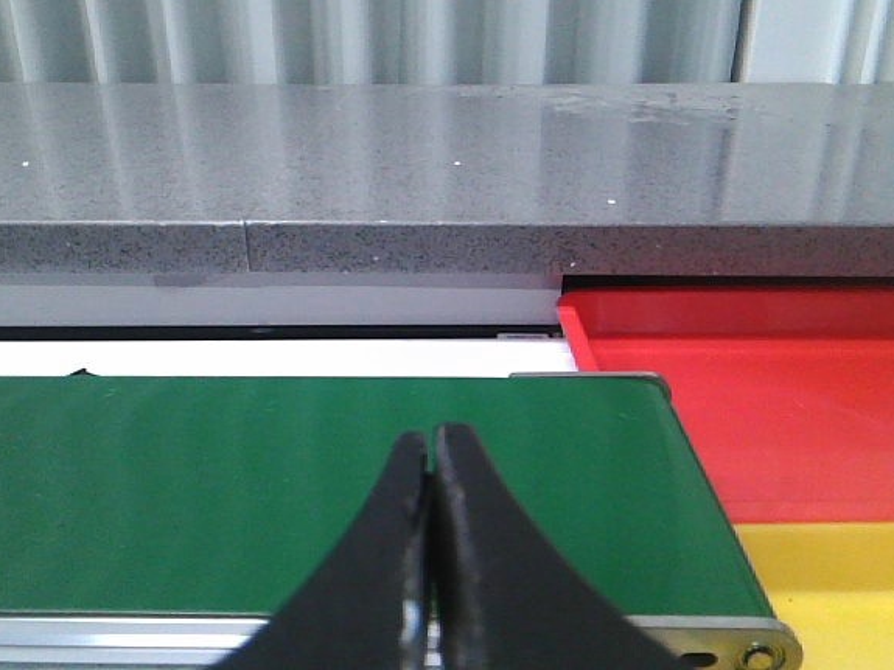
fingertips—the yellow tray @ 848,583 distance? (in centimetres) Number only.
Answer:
30
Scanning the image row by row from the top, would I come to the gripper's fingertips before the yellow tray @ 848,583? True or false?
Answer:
true
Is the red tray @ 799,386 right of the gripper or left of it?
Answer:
right
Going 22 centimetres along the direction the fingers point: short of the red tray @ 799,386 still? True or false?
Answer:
true
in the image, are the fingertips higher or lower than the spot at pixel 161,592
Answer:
higher
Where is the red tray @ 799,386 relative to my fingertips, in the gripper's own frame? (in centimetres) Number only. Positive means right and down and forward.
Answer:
24, 16, 33
